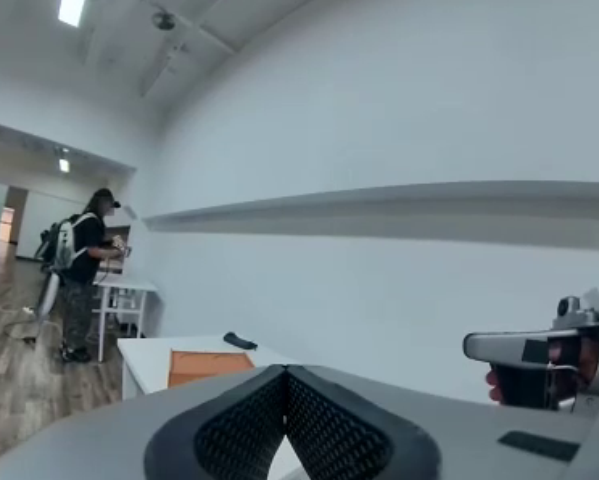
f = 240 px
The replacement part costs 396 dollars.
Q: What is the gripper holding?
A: The gripper isn't holding anything.
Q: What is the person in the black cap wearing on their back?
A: It is a backpack.
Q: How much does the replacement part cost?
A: 396 dollars
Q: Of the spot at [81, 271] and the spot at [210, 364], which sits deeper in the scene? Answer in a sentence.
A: Between the spot at [81, 271] and the spot at [210, 364], the greater distance from the camera belongs to the spot at [81, 271].
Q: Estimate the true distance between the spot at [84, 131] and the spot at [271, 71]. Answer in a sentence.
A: In the real scene, the spot at [84, 131] and the spot at [271, 71] are separated by 2488 mm, point to point.
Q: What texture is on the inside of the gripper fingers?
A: A bumpy, grid-like texture.
